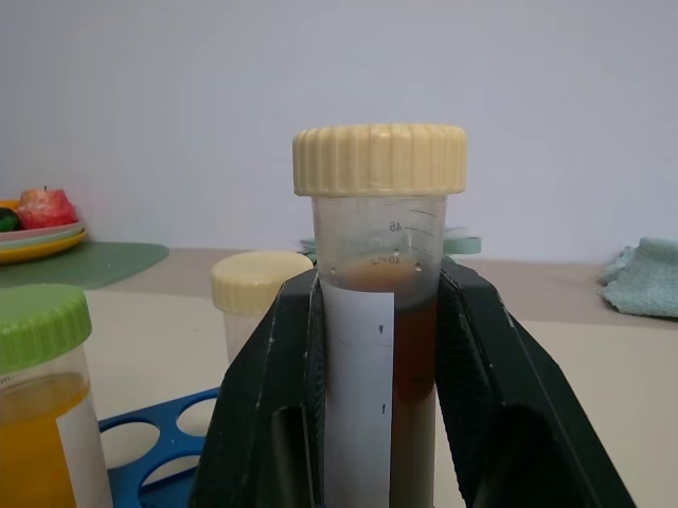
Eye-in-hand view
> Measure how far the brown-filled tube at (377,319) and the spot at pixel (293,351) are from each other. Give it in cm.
About 1.9 centimetres, straight-line.
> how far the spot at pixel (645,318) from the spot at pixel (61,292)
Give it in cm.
They're about 42.2 centimetres apart.
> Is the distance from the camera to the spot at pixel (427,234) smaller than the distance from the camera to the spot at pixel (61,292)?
Yes.
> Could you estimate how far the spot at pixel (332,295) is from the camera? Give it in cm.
Its depth is about 8.0 centimetres.
